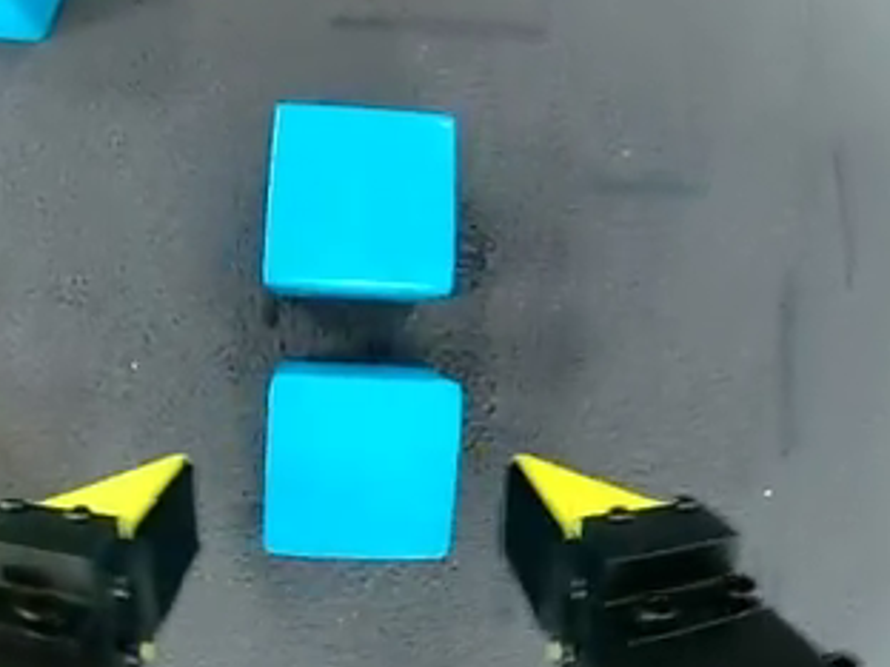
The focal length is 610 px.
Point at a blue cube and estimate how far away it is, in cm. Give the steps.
Location: (363, 440)
Edges: (265, 457), (456, 467)
Apparent size = √((456 − 265)² + (467 − 457)²) = 191 px
Physical size ≈ 2.9 cm
Distance = focal length × physical size ÷ apparent size = 610 × 2.9 ÷ 191 = 9.3 cm
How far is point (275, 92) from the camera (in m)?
0.13
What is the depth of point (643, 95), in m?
0.14
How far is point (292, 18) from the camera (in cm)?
13.0
